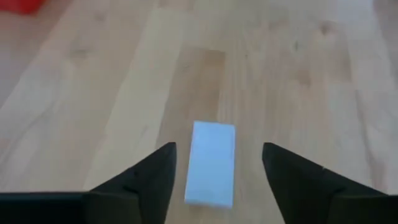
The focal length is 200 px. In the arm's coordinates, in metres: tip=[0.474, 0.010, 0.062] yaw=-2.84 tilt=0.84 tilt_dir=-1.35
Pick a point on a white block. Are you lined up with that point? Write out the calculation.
White block: pixel (211, 163)
Where the gripper would land, going straight down: (209, 167)
Gap right in the image: about 0.001 m
Gap up in the image: about 0.003 m
Image right, in the arm's axes = (cos(yaw), sin(yaw)) = (cos(-2.84), sin(-2.84)) = (-0.955, -0.297)
Image up, in the arm's axes = (-sin(yaw), cos(yaw)) = (0.297, -0.955)
Move = gap right * image right + gap up * image up = 0.001 * (-0.955, -0.297) + 0.003 * (0.297, -0.955) = (0.000, -0.003) m
Target = tip + move = (0.474, 0.010) + (0.000, -0.003) = (0.474, 0.007) m
Distance to move = sqrt(0.000^2 + (-0.003)^2) = 0.003 m
Lined up (within 0.02 m)? 0.003 < 0.02, so yes
